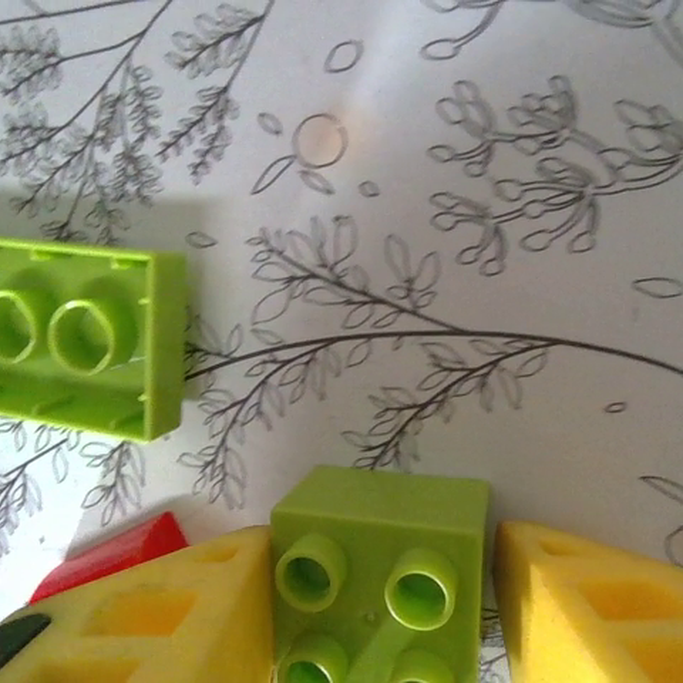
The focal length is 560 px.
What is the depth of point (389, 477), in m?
0.095
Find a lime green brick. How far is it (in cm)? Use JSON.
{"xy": [376, 548], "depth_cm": 8.1}
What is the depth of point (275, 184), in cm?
9.6
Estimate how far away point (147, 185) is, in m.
0.101
